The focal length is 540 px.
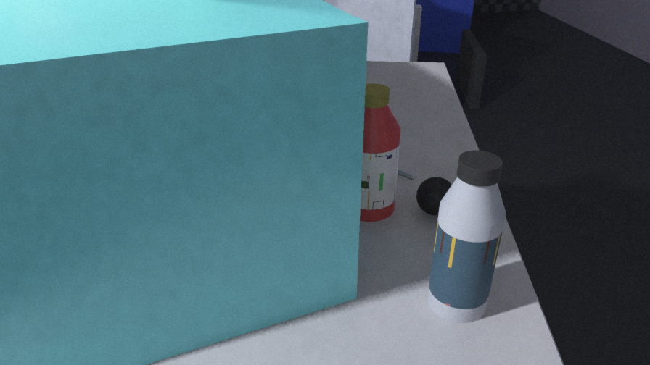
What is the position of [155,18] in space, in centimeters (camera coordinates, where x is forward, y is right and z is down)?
(34.6, -10.9, -10.5)

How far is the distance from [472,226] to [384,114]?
163mm

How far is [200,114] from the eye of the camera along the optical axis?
1.051 feet

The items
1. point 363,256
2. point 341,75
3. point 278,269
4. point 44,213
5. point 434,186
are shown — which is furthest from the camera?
point 434,186

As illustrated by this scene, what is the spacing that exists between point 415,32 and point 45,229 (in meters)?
2.698

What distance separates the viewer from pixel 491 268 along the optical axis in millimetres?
411

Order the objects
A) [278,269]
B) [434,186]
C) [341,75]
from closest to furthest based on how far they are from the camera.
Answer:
[341,75] → [278,269] → [434,186]

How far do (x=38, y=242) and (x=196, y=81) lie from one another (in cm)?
13.4

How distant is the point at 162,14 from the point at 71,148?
4.47 inches

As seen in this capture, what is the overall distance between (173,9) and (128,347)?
0.777ft

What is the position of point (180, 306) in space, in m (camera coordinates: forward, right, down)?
(0.383, -0.103, 0.088)

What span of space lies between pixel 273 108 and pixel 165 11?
103 mm

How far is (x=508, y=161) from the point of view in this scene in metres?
2.115

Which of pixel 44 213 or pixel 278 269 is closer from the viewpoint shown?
pixel 44 213

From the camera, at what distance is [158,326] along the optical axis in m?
0.383

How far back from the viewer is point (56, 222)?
1.036 feet

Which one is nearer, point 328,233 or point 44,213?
point 44,213

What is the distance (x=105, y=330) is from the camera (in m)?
0.366

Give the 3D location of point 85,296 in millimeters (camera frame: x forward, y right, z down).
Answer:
(347, -154, 73)

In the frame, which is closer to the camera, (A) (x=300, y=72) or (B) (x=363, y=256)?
(A) (x=300, y=72)

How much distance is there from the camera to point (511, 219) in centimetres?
177.3

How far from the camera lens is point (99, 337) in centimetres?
36.7

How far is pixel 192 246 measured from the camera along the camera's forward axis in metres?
0.363
